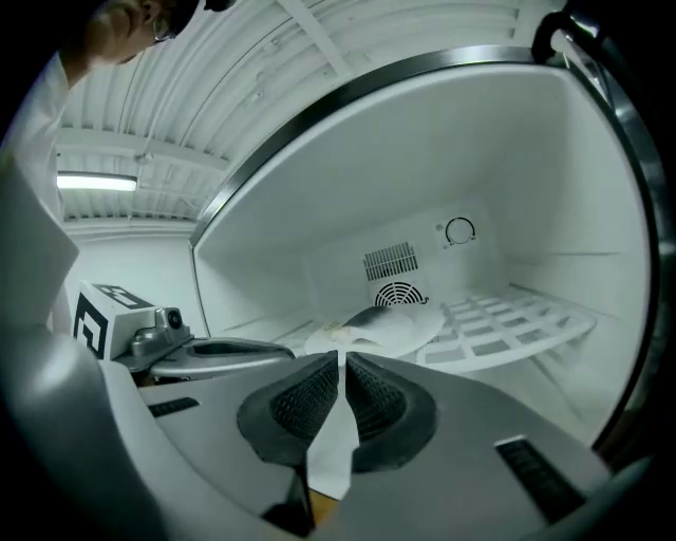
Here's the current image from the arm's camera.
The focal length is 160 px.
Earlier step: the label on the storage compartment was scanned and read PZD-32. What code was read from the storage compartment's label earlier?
The label's code was PZD-32.
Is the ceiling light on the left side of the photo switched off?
No, the ceiling light is on.
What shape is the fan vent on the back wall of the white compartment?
The fan vent is round.
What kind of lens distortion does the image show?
The image has strong fisheye distortion, with curved lines and dark corners.
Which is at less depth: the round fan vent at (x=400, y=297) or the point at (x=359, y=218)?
the point at (x=359, y=218)
